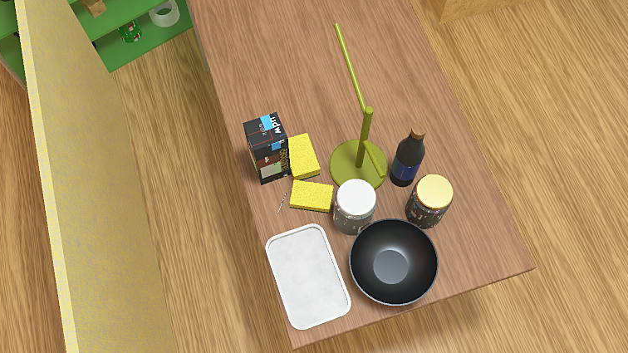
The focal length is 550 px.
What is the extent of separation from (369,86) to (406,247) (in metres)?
0.433

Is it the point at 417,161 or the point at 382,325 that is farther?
the point at 382,325

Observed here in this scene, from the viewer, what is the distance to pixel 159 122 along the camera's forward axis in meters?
2.102

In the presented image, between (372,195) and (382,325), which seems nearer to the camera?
(372,195)

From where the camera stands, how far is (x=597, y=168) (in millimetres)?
2038

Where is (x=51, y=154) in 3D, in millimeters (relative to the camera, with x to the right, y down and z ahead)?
(-530, -45, 1134)

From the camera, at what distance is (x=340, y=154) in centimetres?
131.1

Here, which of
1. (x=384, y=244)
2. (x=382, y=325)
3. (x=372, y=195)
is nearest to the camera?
(x=372, y=195)

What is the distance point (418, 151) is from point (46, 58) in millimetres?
882

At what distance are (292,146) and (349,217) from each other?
9.81 inches

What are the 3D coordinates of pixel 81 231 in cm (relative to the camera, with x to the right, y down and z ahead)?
(-49.0, 11.6, 118.1)

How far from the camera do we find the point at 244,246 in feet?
6.263

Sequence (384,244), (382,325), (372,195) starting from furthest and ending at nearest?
(382,325) → (384,244) → (372,195)

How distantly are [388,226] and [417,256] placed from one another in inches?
3.64

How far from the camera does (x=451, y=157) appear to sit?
1326mm

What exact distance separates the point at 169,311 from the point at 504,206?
1.131 m

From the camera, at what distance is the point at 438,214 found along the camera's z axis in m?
1.161

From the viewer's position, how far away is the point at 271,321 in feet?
5.928

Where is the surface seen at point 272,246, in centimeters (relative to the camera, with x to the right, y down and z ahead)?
(-9.3, 15.6, 123.1)

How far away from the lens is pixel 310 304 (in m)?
1.179

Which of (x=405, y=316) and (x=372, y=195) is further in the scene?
(x=405, y=316)

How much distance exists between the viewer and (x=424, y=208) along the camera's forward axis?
115.0 cm

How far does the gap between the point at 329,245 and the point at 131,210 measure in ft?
2.606
